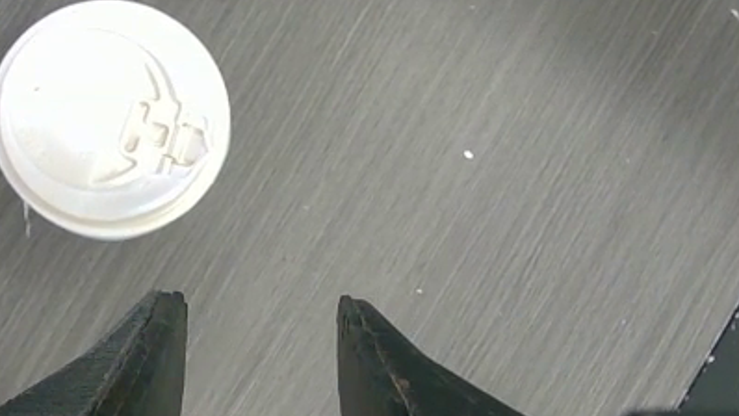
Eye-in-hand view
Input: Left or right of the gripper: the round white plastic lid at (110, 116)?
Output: That's left.
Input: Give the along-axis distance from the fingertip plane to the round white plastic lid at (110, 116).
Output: 11.9 cm forward.
